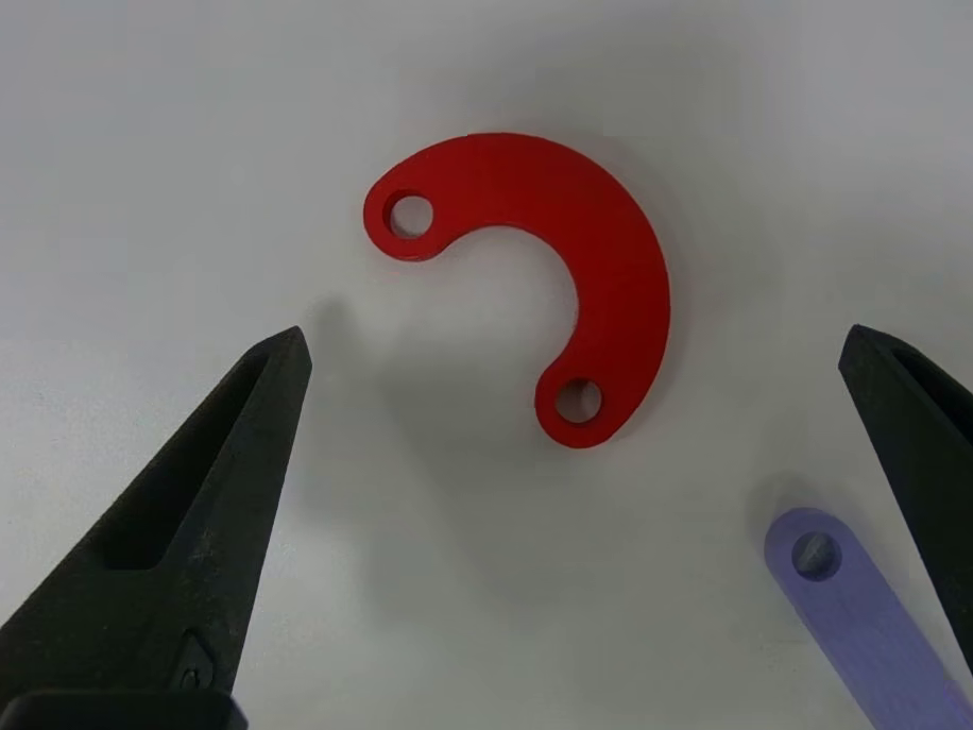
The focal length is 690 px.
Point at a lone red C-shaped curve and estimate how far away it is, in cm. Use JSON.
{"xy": [622, 270], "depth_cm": 13.8}
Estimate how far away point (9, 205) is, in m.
0.145
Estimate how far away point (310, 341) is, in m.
0.145
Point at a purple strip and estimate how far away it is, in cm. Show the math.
Position in the image: (859, 627)
Edge pixels: (830, 662), (905, 610)
Span in the image = √((905 - 830)² + (662 - 610)²) = 91 px
True span ≈ 1.9 cm
Distance = focal length × true span / span in the image = 690 × 1.9 / 91 = 14.4 cm
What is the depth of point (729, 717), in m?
0.144
